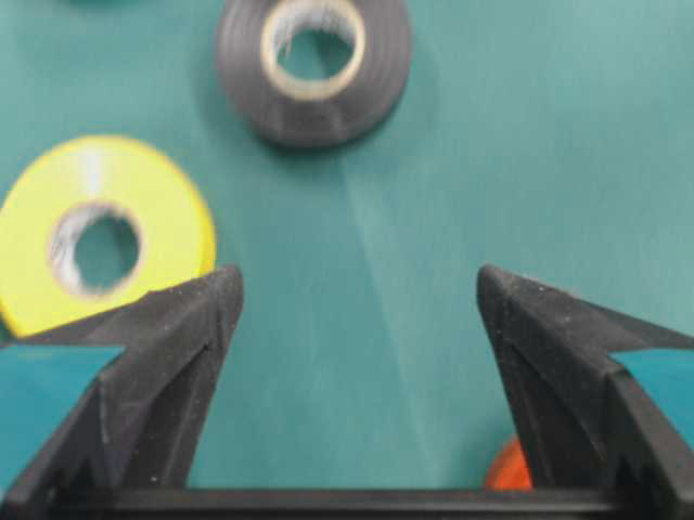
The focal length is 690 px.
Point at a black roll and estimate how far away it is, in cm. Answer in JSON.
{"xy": [329, 114], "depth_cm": 23.9}
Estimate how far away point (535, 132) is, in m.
0.253
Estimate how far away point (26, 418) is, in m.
0.092
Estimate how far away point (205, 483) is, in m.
0.242
